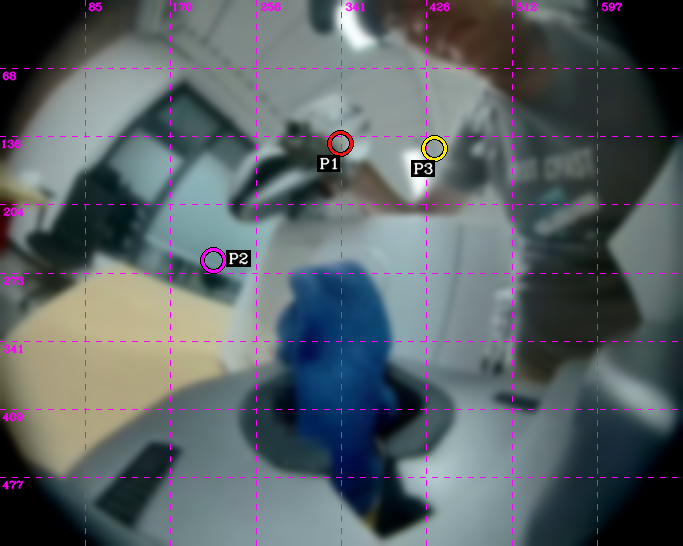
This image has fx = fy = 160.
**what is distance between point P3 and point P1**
2.13 metres

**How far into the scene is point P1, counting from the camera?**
0.14 metres

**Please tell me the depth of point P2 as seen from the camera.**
1.84 metres

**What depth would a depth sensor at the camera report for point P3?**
1.45 metres

